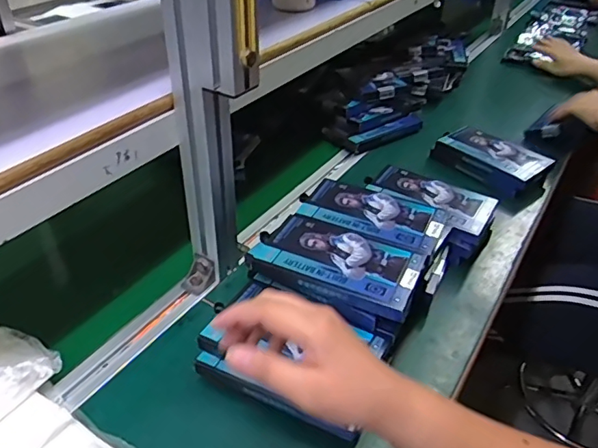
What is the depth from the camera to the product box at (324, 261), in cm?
56.7
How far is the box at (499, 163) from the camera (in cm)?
87.4
